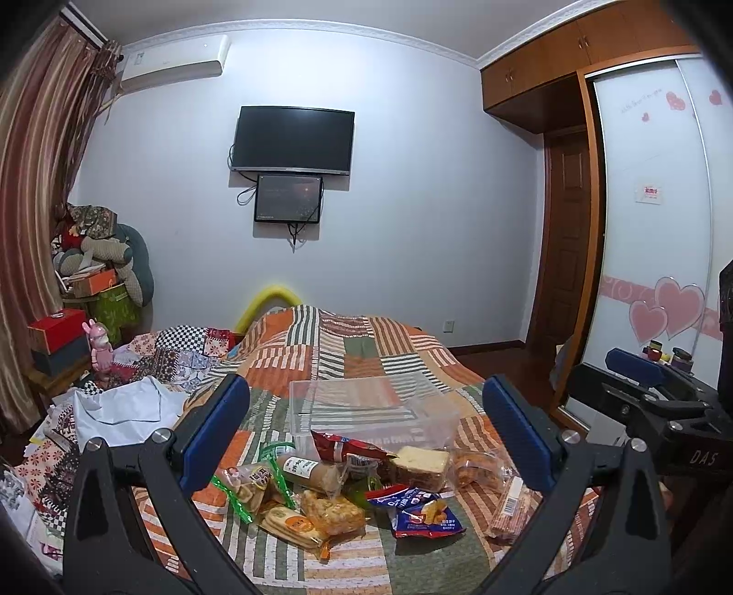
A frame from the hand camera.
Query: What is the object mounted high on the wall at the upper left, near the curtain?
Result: It is a white air conditioner.
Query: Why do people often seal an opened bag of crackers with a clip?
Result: It keeps out moist air so the crackers stay crisp for longer.
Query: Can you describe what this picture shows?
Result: A bedroom seen from between robot gripper jaws, with packaged snacks and a clear plastic bin on a patchwork bedspread, and screens mounted on the far wall.
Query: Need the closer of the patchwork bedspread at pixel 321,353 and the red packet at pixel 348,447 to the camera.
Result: the red packet
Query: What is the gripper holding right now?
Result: Nothing
